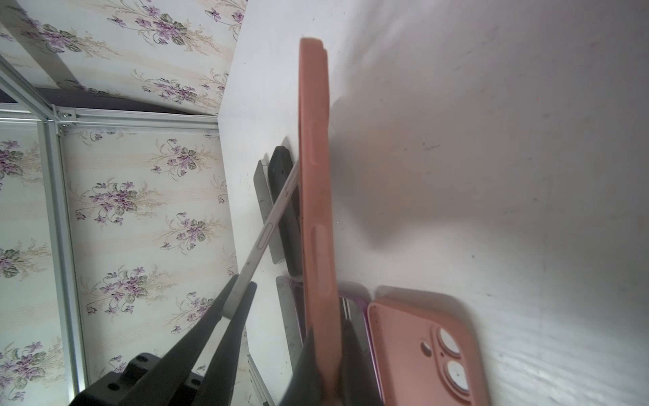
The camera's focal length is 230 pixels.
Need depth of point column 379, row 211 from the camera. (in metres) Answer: 0.163 metres
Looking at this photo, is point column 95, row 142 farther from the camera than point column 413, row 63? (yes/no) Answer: yes
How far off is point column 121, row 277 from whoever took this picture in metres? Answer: 0.628 metres
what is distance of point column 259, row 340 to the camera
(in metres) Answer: 0.566 metres
